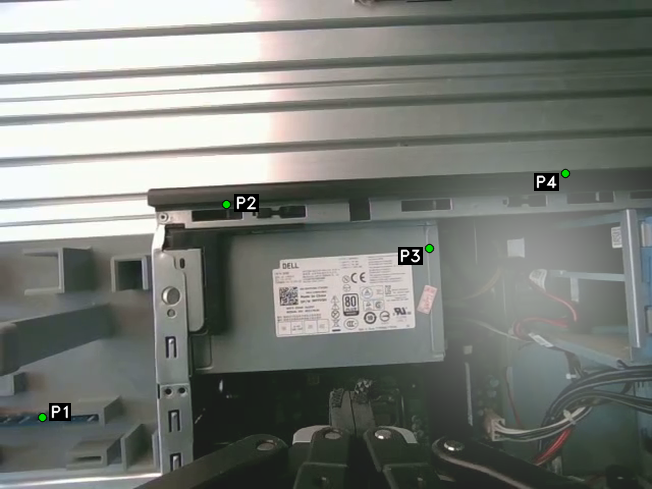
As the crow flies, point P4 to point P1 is 45cm.
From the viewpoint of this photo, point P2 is 21cm away.
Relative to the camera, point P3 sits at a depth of 23cm.
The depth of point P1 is 36cm.
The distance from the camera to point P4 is 22cm.
